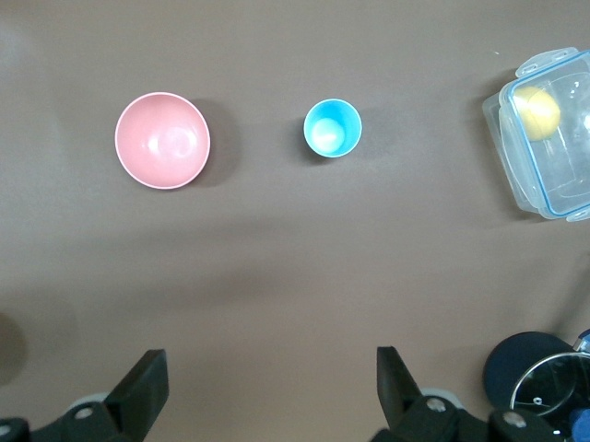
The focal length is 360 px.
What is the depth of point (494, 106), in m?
0.530
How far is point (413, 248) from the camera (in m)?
0.572
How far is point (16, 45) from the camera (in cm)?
53.4
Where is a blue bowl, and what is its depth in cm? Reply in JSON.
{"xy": [333, 126], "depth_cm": 54.1}
